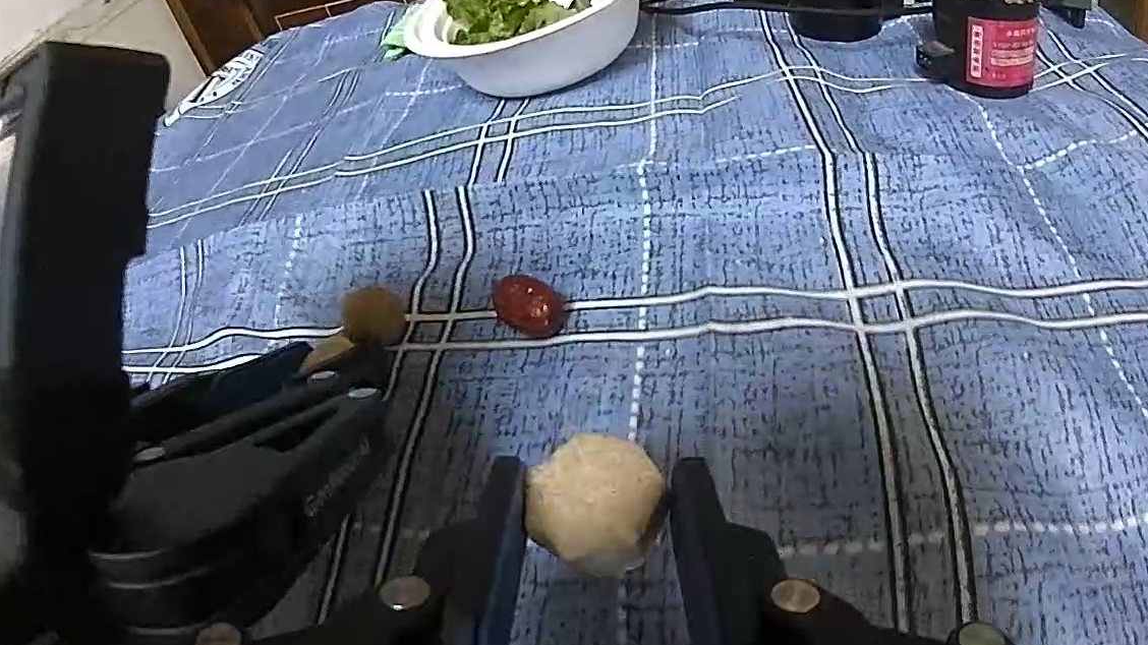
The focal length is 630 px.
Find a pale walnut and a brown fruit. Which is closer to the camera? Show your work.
Pale walnut: at (594, 502), depth ≈ 10.5 cm
Brown fruit: at (374, 315), depth ≈ 20.6 cm
Depths: 10.5 < 20.6
Answer: pale walnut
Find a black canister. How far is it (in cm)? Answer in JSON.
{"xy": [989, 34], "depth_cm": 21.9}
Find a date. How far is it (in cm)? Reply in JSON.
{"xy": [531, 305], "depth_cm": 19.8}
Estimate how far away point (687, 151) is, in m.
0.252
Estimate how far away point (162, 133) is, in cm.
48.0
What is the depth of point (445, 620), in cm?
7.1
